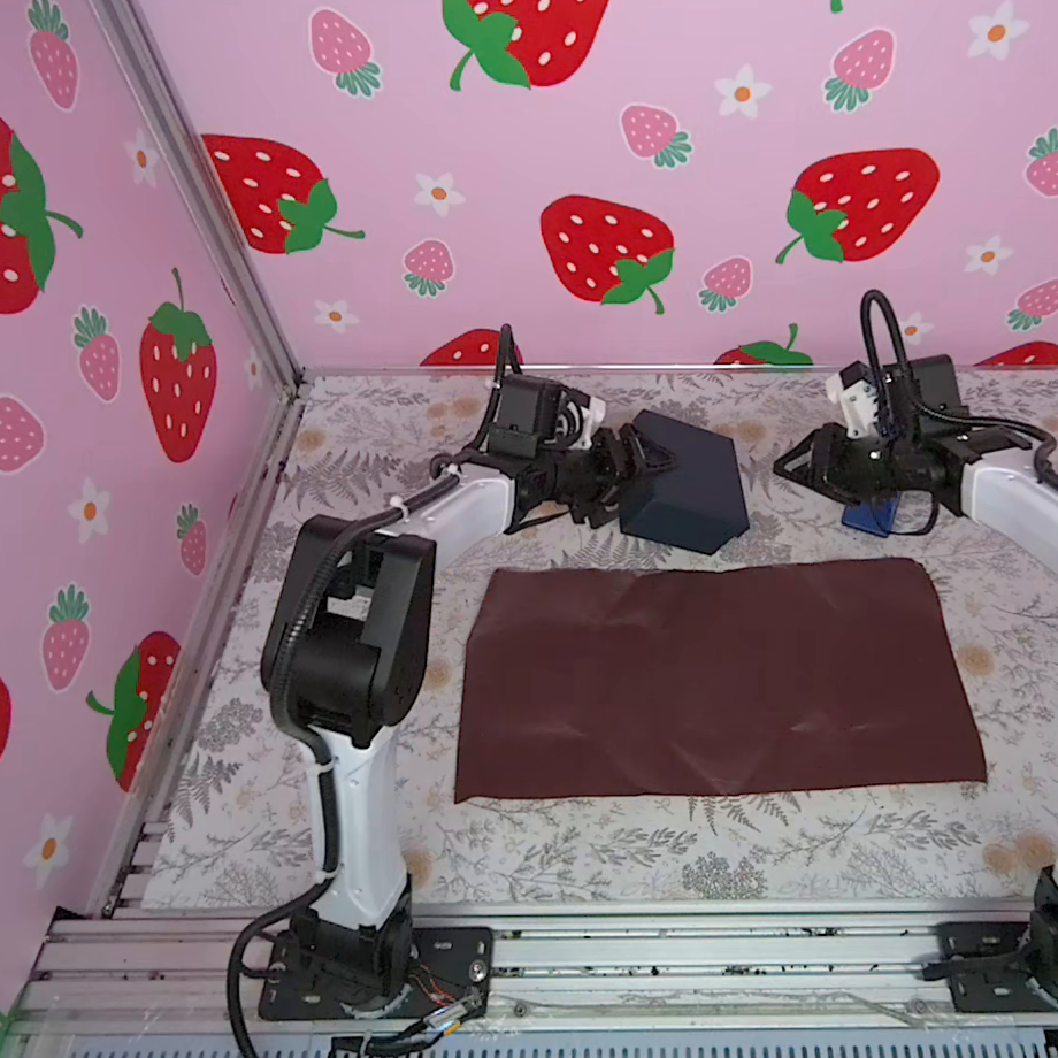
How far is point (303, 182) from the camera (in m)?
1.037
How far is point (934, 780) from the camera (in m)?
0.859
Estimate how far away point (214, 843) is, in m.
0.829
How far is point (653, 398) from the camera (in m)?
1.213
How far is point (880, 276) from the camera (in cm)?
114.3
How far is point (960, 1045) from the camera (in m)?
0.720
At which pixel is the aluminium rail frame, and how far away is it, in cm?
(117, 994), 75.9 cm
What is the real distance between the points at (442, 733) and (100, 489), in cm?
42.8
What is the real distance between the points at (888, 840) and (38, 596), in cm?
84.3
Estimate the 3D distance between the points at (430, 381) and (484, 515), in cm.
57.7
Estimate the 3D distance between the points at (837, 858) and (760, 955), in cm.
11.6
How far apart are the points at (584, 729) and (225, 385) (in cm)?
66.2
